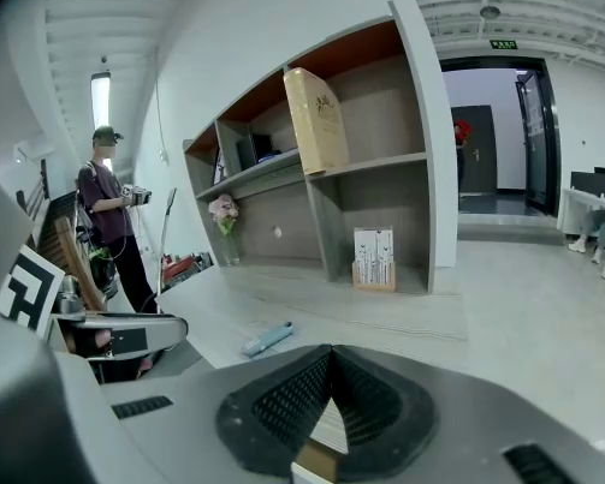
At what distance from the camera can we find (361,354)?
8.5 cm

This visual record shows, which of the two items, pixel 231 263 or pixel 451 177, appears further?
pixel 231 263

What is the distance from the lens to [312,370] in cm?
7.8

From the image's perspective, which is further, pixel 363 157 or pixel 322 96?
pixel 363 157

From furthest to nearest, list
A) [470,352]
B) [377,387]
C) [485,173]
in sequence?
1. [485,173]
2. [470,352]
3. [377,387]

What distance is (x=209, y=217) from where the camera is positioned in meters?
0.802

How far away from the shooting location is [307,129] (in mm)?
336

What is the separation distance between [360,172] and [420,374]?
0.472m

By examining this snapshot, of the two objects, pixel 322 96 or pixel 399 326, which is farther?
pixel 322 96

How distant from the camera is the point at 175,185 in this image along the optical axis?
4.680 feet

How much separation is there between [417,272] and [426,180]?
9.00 inches

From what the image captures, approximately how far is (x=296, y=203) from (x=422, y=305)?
48.6 centimetres

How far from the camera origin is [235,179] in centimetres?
56.1

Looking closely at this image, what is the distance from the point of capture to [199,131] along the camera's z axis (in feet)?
3.010

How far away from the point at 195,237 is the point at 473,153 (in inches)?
210.19

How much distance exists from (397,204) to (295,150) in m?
0.280

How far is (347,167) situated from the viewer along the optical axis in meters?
0.337

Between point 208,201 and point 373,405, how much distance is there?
2.966 feet

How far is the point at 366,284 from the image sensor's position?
1.316ft

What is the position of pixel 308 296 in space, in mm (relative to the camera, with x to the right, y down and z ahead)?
(13, 133, 435)

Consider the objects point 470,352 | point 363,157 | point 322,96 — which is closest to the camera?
point 470,352

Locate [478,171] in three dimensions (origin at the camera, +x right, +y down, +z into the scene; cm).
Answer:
(394.1, -176.8, 291.2)

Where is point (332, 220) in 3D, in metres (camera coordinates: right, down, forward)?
(0.079, -0.058, 0.477)
